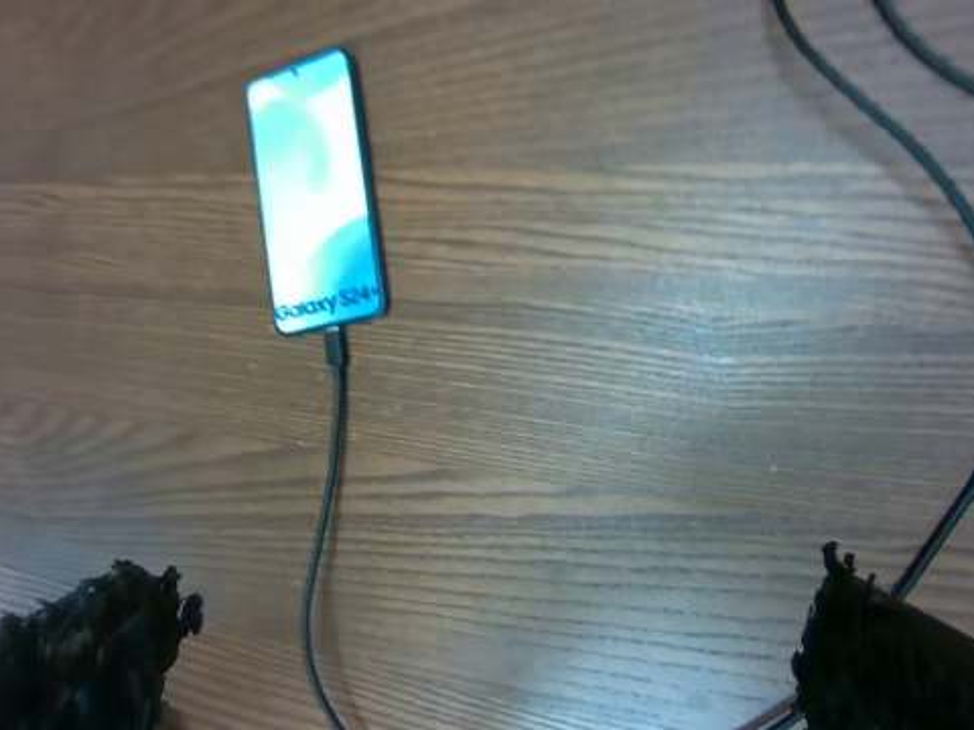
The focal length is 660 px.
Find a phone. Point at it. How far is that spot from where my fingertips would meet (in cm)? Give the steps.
Where the fingertips would meet: pixel (493, 603), depth ≈ 9.5 cm
Phone: pixel (305, 104), depth ≈ 38.7 cm
Forward = object depth - fingertip depth = 38.7 - 9.5 = 29.2 cm
Right of the fingertips ≈ -11.2 cm
Down from the fingertips ≈ -18.7 cm
Straight-line distance = sqrt(forward^2 + right^2 + down^2) = sqrt(29.2^2 + (-11.2)^2 + (-18.7)^2) = 36.4 cm
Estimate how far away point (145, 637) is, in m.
0.087
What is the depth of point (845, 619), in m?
0.086
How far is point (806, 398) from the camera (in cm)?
30.0
